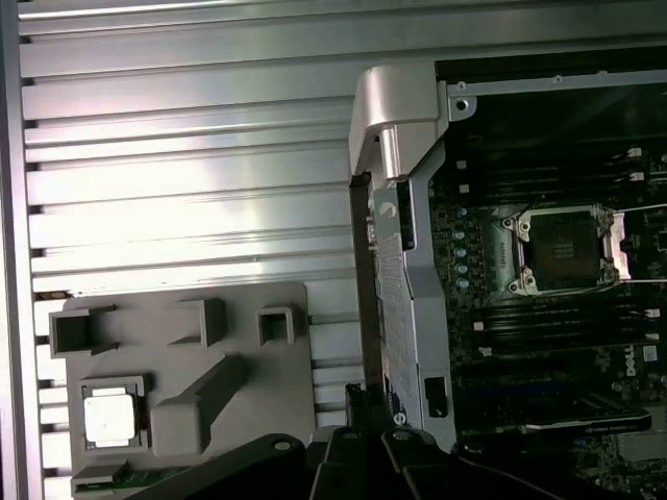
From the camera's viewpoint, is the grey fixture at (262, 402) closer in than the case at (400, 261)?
no
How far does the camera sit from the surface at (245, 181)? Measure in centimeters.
37.1 centimetres
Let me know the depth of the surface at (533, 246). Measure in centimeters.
35.0 centimetres
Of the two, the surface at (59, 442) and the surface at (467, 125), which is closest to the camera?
the surface at (467, 125)
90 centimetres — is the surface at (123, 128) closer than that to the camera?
yes
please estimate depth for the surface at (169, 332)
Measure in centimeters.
36.1 centimetres
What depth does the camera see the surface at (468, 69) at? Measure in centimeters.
20.5 centimetres
